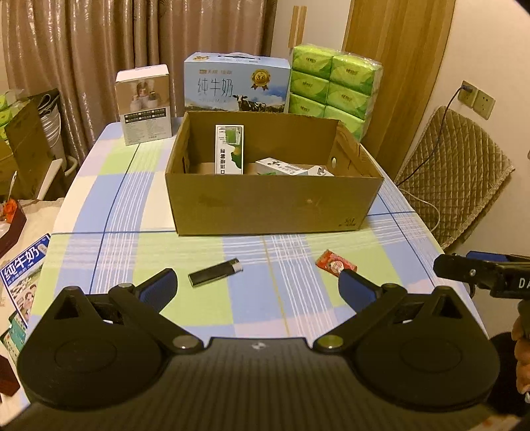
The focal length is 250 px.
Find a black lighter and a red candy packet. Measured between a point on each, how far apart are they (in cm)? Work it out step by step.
Black lighter: pixel (214, 271), depth ≈ 35.0 cm
Red candy packet: pixel (335, 262), depth ≈ 37.5 cm
Offset across the image ≈ 18.6 cm
Depth offset = 37.5 − 35.0 = 2.5 cm
Total distance = √(offset across the image² + depth offset²) = √(18.6² + 2.5²) = 18.8 cm
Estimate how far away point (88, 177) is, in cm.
47.0
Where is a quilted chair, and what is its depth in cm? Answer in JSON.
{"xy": [464, 172], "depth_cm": 65.2}
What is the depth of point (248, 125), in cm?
48.5
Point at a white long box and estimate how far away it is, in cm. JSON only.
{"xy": [281, 167], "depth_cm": 47.0}
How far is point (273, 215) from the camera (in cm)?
38.3
